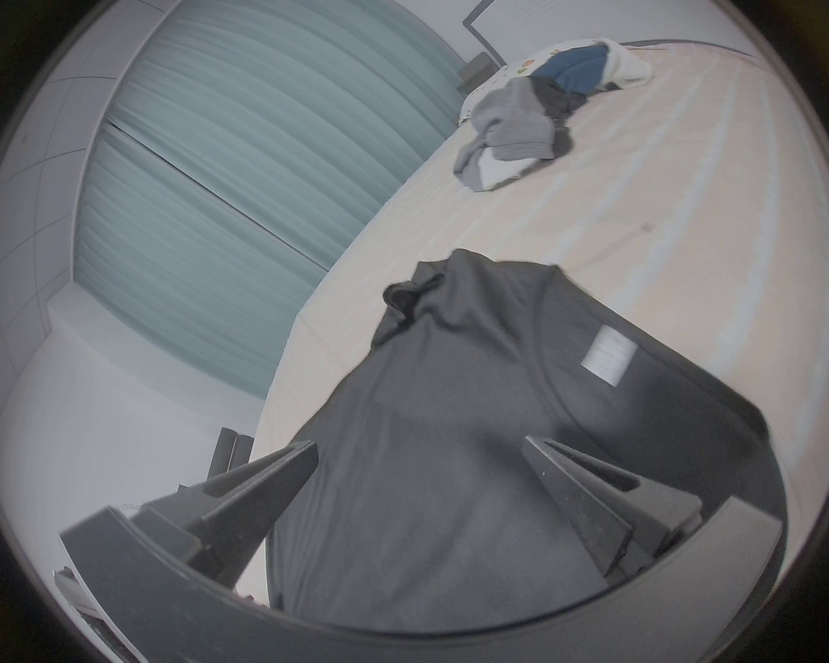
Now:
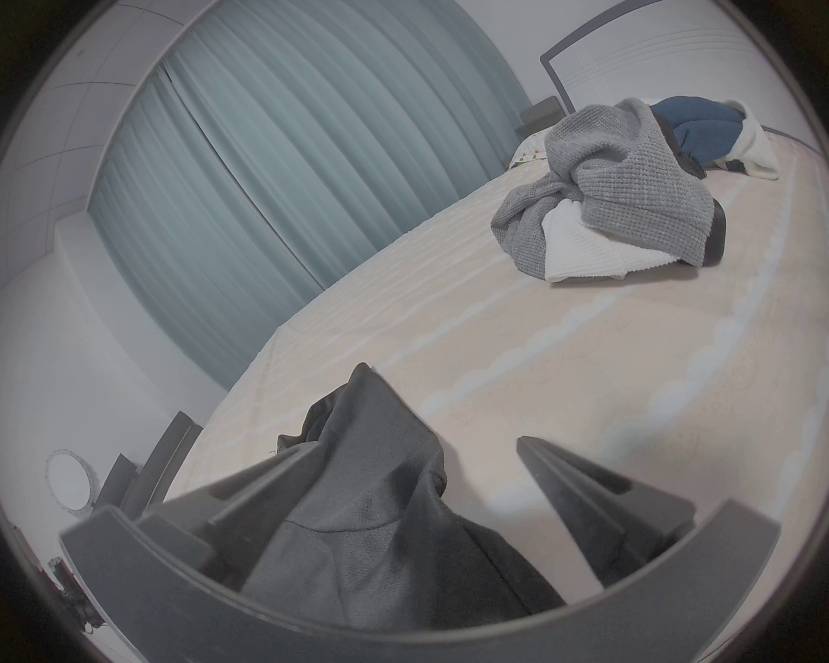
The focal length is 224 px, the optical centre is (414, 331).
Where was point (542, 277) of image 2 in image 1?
[483, 190]
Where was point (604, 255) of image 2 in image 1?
[506, 169]
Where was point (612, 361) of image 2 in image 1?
[513, 205]
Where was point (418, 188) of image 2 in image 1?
[385, 161]
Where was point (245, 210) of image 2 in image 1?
[236, 224]
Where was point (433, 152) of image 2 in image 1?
[390, 127]
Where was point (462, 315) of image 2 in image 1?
[449, 221]
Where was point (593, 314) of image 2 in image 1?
[507, 194]
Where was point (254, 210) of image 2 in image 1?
[244, 221]
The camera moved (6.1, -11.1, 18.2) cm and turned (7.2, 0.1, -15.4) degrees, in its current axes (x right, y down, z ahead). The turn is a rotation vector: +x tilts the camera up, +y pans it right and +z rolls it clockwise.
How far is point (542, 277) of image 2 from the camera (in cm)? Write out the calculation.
Same point in image 1: (483, 190)
Lens distortion: too large to triangulate
Depth by eye ≈ 18.0 cm
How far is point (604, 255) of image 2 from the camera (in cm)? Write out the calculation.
Same point in image 1: (506, 169)
Lens distortion: too large to triangulate
Depth by eye ≈ 12.1 cm
